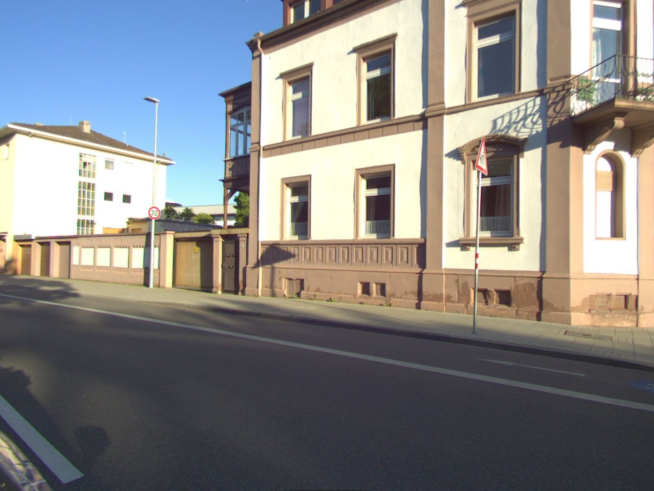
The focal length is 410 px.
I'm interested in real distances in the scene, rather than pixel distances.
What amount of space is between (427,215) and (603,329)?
15.9 ft

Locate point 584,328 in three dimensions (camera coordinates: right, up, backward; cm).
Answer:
(561, -175, -888)

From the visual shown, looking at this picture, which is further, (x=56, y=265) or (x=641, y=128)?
(x=56, y=265)

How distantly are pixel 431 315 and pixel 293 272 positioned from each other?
5396 millimetres

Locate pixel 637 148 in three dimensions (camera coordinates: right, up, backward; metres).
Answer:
(7.31, 2.21, -9.56)

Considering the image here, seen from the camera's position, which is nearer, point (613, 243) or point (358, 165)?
point (613, 243)

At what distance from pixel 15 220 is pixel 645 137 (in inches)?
1447

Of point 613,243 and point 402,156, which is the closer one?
point 613,243

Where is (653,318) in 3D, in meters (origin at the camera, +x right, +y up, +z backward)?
(7.63, -1.65, -9.51)

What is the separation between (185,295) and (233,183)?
485 cm

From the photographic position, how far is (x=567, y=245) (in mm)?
9362

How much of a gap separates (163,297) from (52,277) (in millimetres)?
15498

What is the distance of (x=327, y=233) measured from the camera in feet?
44.1

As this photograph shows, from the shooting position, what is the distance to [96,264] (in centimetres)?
2271

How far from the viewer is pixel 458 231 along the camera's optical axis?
1088cm

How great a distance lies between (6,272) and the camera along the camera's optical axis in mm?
30278

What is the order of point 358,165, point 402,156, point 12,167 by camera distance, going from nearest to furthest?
point 402,156
point 358,165
point 12,167

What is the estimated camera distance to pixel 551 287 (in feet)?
31.1

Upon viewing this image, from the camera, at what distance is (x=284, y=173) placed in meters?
14.6

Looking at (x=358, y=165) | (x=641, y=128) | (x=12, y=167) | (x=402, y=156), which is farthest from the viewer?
(x=12, y=167)

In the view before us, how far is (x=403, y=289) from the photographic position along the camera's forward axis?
1172 cm

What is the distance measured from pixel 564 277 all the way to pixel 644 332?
1796 millimetres

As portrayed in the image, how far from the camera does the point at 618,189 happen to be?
9847 mm
